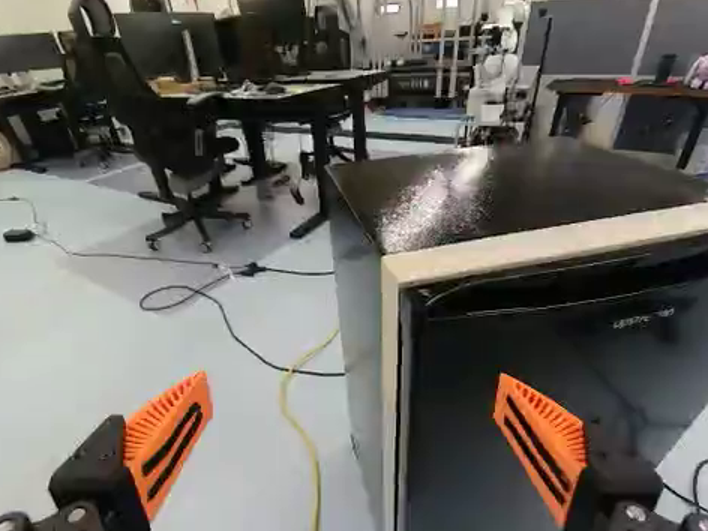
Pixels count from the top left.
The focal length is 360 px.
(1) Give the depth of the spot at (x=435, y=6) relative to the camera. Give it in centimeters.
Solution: 595.1 centimeters.
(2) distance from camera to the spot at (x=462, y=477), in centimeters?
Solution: 41.9 centimeters.
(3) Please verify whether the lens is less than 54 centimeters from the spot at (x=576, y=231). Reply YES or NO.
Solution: YES.
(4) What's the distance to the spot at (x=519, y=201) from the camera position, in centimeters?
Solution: 43.2 centimeters.
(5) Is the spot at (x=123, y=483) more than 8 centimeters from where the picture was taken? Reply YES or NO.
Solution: YES.
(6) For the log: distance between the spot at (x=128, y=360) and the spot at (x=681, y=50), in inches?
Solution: 151.8 inches.
